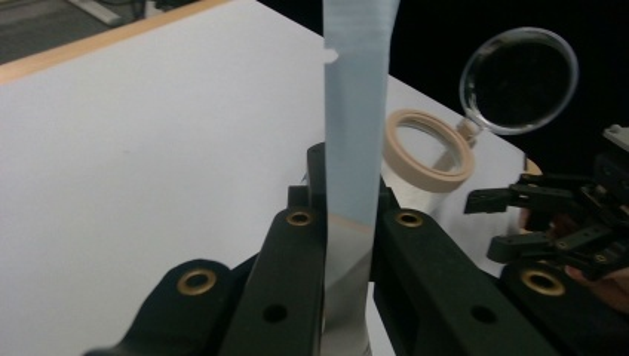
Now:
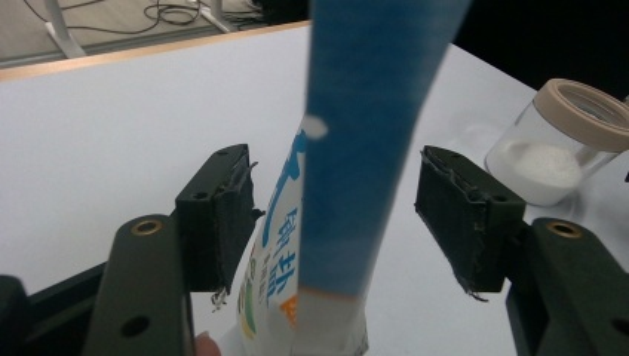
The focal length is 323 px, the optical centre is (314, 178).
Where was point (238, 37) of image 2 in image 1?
[25, 74]
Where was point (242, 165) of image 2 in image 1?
on the gripper
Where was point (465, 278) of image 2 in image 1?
on the gripper
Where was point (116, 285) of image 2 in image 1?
on the gripper
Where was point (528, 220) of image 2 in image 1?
hidden
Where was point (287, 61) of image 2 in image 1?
[102, 103]
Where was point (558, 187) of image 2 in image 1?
hidden
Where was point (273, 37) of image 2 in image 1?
[82, 65]
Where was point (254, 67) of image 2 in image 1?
[51, 124]
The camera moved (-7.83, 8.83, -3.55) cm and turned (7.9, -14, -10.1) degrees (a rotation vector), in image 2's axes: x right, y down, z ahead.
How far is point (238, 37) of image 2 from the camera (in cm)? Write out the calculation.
In image 1: (25, 74)
Lens distortion: small
Without the rotation = (25, 74) rotated by (-7.9, 14, 10.1) degrees = (165, 100)
Disparity in x = 165 - 238 = -73 px
Pixels from centre = 165 - 314 = -149 px
Depth = (focal length · move right - pixels from centre · move ahead) / disparity = (323 · (-7.83) - (-149) · (-3.55)) / (-73) = (-2529.09 - 528.95) / (-73) = -3058.04 / (-73) = 41.9 cm
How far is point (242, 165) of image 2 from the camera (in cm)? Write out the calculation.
In image 1: it moves with the camera, so can't triangulate
Estimated depth ≈ 9.6 cm
